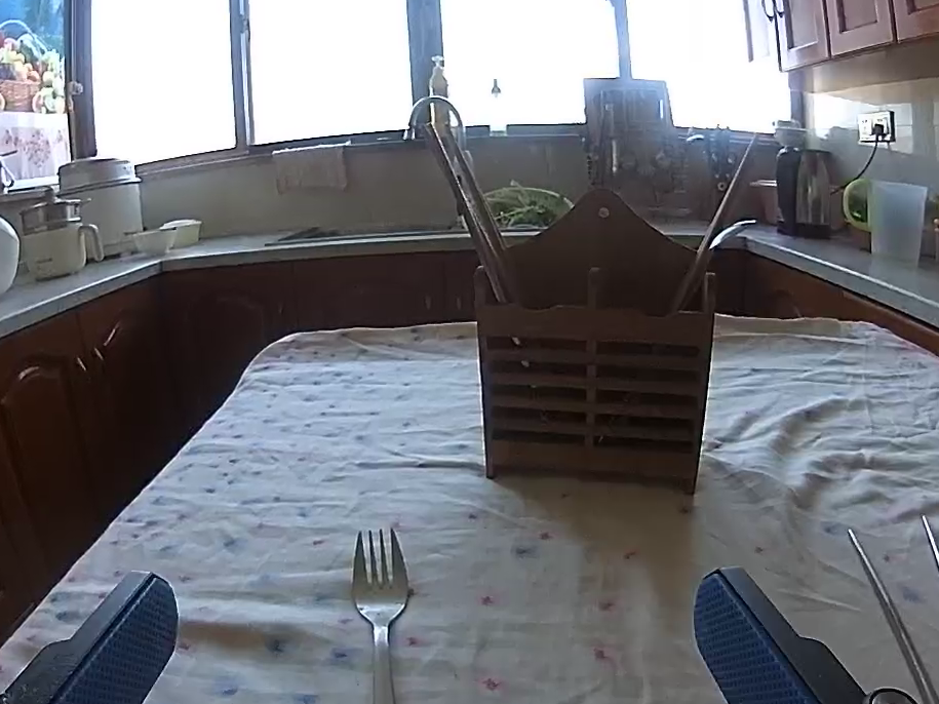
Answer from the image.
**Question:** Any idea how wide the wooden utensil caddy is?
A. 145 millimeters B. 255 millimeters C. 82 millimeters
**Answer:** A

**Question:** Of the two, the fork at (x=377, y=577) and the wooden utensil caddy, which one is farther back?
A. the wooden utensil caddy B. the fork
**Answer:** A

